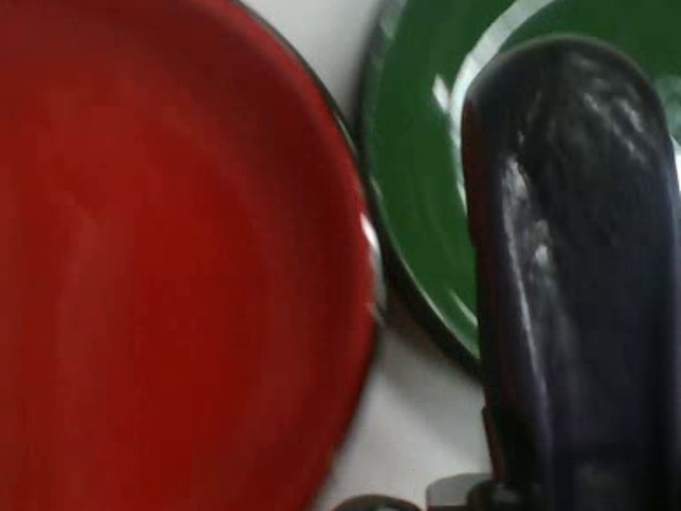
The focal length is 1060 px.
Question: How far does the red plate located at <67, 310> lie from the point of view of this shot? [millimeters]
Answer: Estimated at 340 mm.

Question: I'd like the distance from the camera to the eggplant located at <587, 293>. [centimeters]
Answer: Estimated at 15.6 cm.

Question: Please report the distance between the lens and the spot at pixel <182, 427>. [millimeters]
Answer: I'd say 327 mm.

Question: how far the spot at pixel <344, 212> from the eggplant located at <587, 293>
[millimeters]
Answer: About 168 mm apart.

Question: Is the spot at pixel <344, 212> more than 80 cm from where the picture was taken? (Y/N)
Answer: N.

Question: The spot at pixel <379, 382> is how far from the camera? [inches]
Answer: Looks like 13.1 in.

